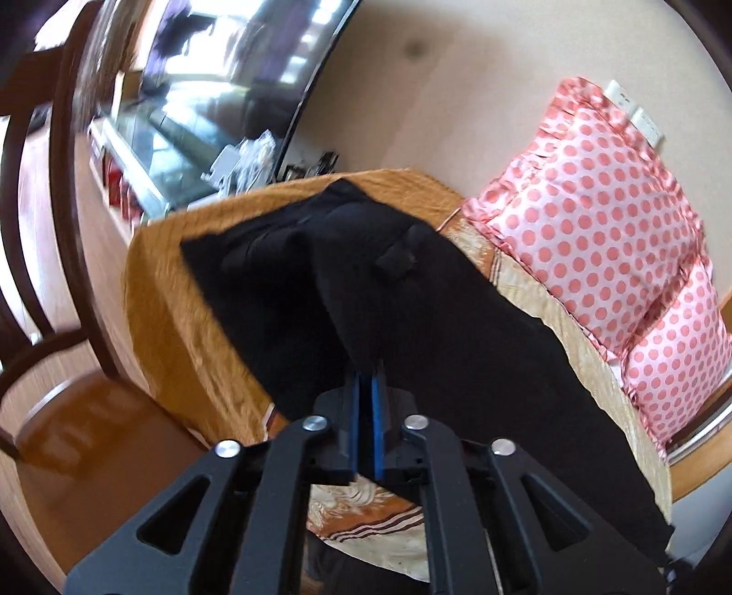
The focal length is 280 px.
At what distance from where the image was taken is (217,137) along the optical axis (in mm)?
672

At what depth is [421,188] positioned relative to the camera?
473 mm

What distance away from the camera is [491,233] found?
0.486 meters

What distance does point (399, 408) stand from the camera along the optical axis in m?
0.085

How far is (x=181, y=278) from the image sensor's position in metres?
0.146

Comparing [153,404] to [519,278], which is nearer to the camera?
[153,404]

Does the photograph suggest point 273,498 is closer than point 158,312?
Yes

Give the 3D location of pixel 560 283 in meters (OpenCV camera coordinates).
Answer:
(0.366, -0.029, 0.437)

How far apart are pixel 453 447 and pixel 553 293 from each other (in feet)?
1.687

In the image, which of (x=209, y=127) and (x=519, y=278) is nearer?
(x=519, y=278)

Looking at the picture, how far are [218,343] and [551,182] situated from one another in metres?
0.560

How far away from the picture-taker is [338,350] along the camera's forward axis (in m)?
0.132

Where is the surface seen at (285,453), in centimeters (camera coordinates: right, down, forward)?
(-2.1, 4.0, 6.3)

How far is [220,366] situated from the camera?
145mm

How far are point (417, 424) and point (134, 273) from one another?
0.233m

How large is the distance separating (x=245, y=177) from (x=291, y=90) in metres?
0.235

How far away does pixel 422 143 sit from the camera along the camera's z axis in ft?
1.934

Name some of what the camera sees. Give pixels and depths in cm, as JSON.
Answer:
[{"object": "bed", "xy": [183, 293], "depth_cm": 14.6}]
